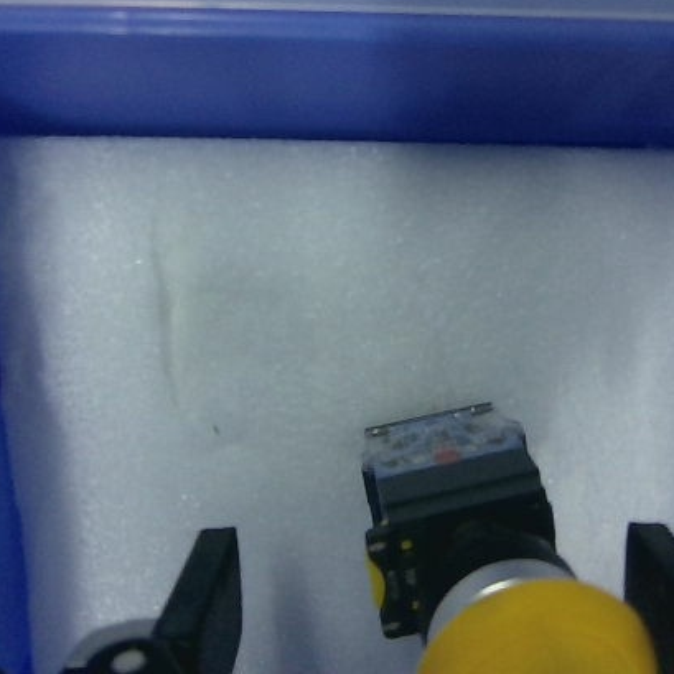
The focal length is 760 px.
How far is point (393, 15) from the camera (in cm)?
13.4
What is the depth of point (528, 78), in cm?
15.0
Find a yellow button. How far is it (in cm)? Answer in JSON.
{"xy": [538, 625], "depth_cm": 11.0}
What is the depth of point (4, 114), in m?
0.163
